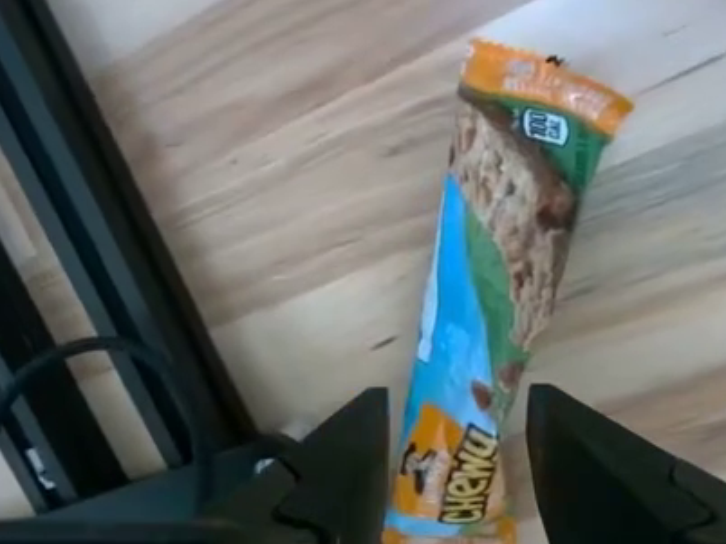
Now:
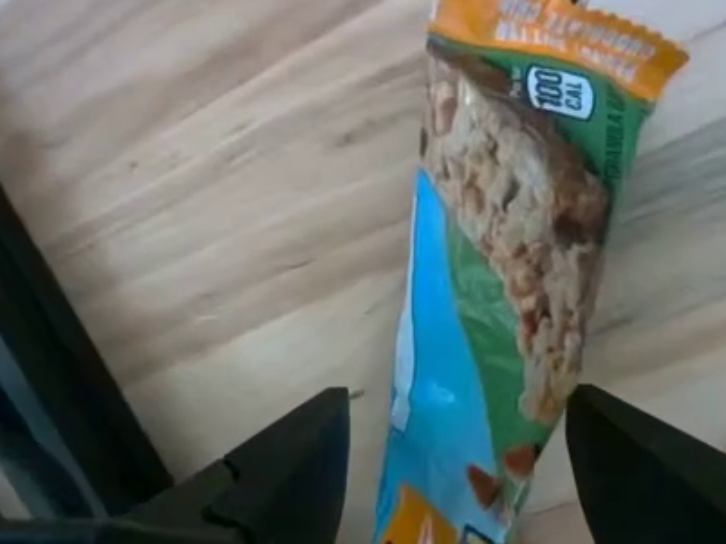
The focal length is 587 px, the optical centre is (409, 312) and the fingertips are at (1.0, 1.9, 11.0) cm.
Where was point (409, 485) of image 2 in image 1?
[428, 400]
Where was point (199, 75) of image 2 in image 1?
[288, 100]
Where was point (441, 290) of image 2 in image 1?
[459, 258]
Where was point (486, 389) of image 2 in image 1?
[487, 326]
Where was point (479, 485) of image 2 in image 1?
[479, 394]
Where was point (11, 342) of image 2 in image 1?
[138, 281]
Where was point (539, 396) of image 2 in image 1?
[523, 330]
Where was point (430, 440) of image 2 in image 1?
[445, 365]
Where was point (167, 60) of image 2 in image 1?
[265, 88]
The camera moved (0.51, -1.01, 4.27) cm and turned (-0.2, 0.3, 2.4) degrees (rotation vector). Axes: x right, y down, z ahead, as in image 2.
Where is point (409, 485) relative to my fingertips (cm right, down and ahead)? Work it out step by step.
Match in image 1: (428, 400)
Lens distortion: small
Without the rotation = (428, 400) rotated by (0.2, -0.3, -2.4) degrees = (429, 397)
Shift in y = 397 - 485 = -88 px
Pixels from centre = 397 - 312 = 85 px
Depth = (focal length · move down - pixels from centre · move ahead) / shift = (587 · (-1.01) - 85 · 4.27) / (-88) = (-592.87 - 362.95) / (-88) = -955.82 / (-88) = 10.9 cm
Right of the camera = (x - centre x) · depth / focal length = (409 - 409) · 10.9 / 587 = 0.0 cm
Down from the camera = (y - centre y) · depth / focal length = (485 - 312) · 10.9 / 587 = 3.2 cm
Offset = (right, down, depth) - fingertips = (0.0, 3.2, 10.9) - (1.0, 1.9, 11.0) = (-1.0, 1.3, -0.1) cm
Between the fingers? maybe
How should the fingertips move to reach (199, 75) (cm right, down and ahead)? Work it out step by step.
Match in image 1: (288, 100)
Lens distortion: small
Without the rotation = (288, 100) rotated by (0.2, -0.3, -2.4) degrees = (276, 103)
Shift in x = 276 - 199 = 77 px
Pixels from centre = 276 - 409 = -133 px
Depth = (focal length · move right - pixels from centre · move ahead) / shift = (587 · 0.51 - (-133) · 4.27) / 77 = (299.37 - (-567.91)) / 77 = 867.28 / 77 = 11.3 cm
Right of the camera = (x - centre x) · depth / focal length = (199 - 409) · 11.3 / 587 = -4.0 cm
Down from the camera = (y - centre y) · depth / focal length = (75 - 312) · 11.3 / 587 = -4.6 cm
Offset = (right, down, depth) - fingertips = (-4.0, -4.6, 11.3) - (1.0, 1.9, 11.0) = (-5.0, -6.5, 0.3) cm
Between the fingers? no
